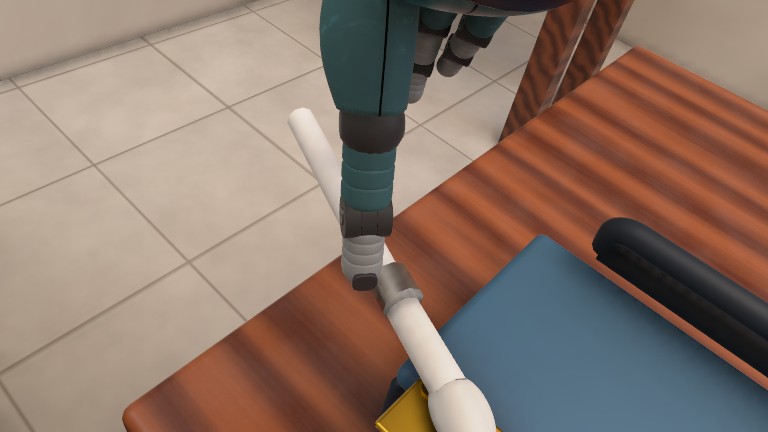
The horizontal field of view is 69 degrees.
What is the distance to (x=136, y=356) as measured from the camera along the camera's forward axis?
2.639 feet

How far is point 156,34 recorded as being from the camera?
1.363 metres

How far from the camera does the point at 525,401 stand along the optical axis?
273 millimetres

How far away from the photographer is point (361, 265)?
20.5 cm

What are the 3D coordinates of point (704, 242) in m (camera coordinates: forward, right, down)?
(0.475, 0.272, 0.022)

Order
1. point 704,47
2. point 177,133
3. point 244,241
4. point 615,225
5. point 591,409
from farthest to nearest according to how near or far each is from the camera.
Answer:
point 704,47, point 177,133, point 244,241, point 615,225, point 591,409

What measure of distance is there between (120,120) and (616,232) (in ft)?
3.549

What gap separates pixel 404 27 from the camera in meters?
0.163

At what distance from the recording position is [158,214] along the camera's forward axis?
0.986 m

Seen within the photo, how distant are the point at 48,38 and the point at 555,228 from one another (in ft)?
3.884

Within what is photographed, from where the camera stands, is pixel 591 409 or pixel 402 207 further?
pixel 402 207

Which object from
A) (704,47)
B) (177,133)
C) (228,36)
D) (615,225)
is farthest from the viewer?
(704,47)

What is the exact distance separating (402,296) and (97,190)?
35.60 inches

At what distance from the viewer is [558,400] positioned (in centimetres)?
27.6

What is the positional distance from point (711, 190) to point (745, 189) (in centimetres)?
3.9

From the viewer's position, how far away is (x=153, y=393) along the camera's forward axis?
322 millimetres

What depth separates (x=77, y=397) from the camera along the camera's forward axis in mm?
754

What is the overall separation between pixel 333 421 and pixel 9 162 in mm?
975

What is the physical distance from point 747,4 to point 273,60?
1210 millimetres

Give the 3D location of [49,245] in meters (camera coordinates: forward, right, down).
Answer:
(0.910, -0.544, 0.048)

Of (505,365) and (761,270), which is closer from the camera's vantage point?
(505,365)

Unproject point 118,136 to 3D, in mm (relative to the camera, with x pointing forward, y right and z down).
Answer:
(1104, -524, -157)

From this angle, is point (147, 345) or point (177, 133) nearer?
point (147, 345)
